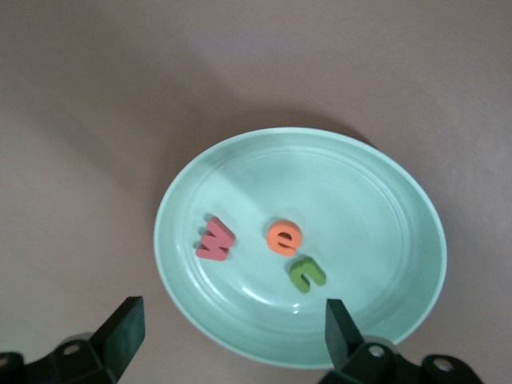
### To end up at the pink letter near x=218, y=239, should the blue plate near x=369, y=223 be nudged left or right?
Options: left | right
left

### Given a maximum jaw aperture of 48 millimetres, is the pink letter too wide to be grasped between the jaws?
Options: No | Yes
No

